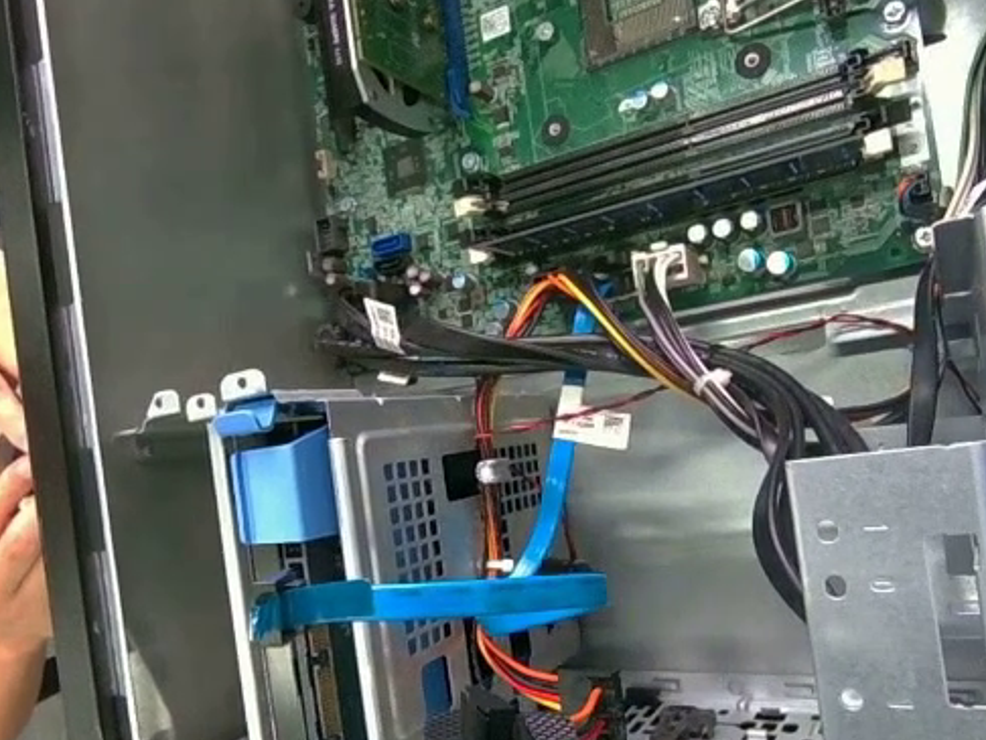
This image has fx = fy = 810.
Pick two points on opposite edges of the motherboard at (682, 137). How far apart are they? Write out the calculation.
Actual span ~ 25.2 cm
Edge pixels: (317, 137), (928, 137)
Apparent span = 928 - 317 = 611 px
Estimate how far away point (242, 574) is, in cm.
23.2
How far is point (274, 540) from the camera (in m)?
0.219
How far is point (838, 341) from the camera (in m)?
0.271
